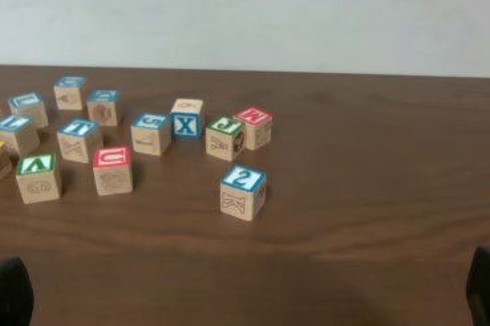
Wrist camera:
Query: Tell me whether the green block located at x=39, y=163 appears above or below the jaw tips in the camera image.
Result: In the camera image, the green block located at x=39, y=163 is above the jaw tips.
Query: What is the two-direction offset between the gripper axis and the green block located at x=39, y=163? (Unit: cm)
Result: It's 17.1 cm left and 10.1 cm down in the gripper's frame.
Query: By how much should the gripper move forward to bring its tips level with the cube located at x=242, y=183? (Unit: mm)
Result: Approx. 226 mm.
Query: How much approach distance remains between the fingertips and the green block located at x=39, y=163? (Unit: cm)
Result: 24.8 cm in the pointing direction.
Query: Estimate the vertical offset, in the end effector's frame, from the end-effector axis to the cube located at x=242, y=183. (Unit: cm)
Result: For the arm to point straight at the cube located at x=242, y=183, its up/down shift in the gripper frame is 10.7 cm down.
